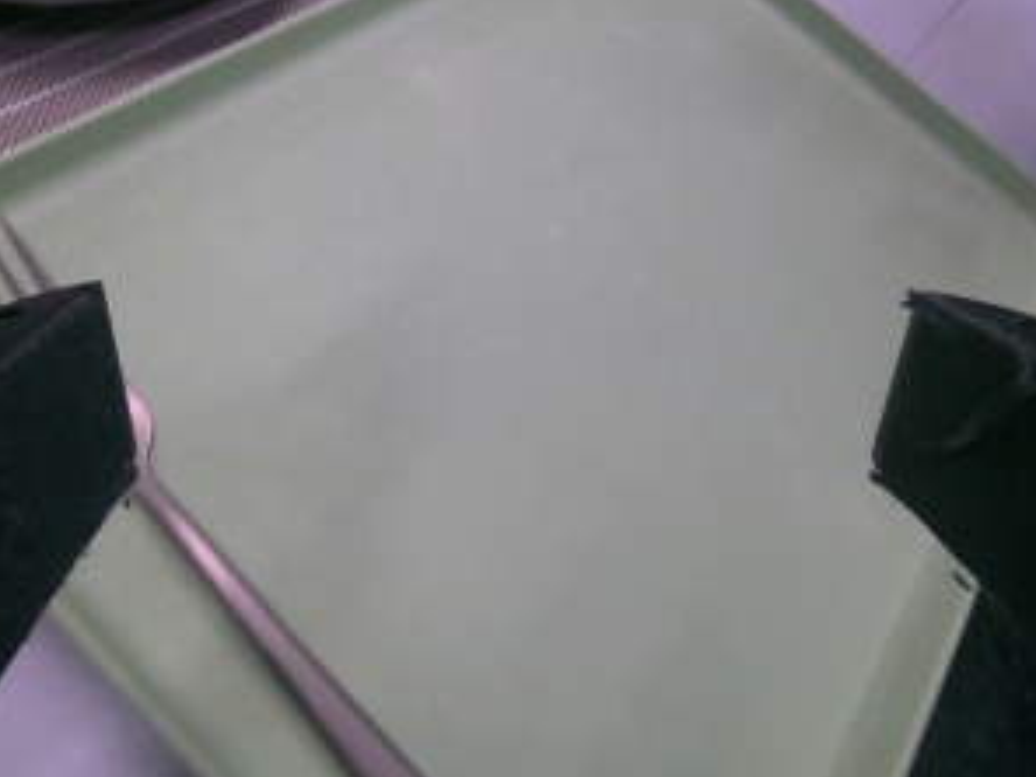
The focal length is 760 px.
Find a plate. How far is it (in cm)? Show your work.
Location: (505, 236)
Edges: (171, 80), (960, 626)
Size in pixels = sqrt((960 - 171)^2 + (626 - 80)^2) = 959 px
Physical size: about 27.1 cm
Depth = focal length * physical size / size in pixels = 760 * 27.1 / 959 = 21.5 cm
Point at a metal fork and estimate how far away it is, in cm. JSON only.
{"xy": [372, 757], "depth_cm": 16.1}
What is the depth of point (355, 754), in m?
0.161
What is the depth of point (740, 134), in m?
0.297
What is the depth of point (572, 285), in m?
0.237
